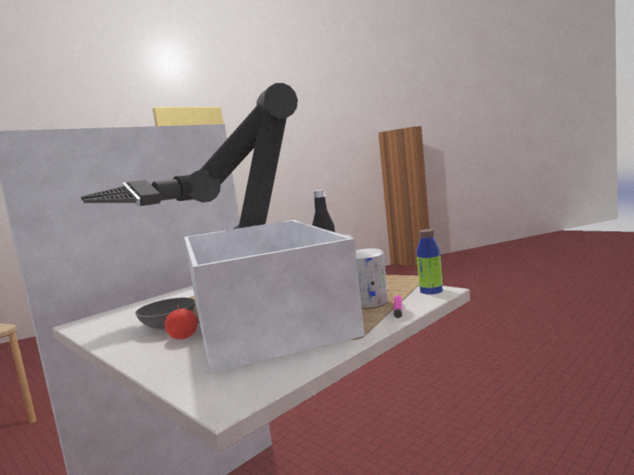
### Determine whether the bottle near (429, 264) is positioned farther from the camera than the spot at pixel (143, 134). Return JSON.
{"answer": false}

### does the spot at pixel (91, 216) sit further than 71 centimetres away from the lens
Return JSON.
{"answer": true}

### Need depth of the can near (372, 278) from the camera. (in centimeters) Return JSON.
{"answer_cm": 89.2}

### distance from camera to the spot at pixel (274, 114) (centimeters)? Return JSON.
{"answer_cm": 107.6}

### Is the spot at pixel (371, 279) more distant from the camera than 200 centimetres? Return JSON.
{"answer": false}

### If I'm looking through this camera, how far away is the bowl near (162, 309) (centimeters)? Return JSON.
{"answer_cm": 100.1}

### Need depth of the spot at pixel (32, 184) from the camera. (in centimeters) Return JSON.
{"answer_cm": 112.3}

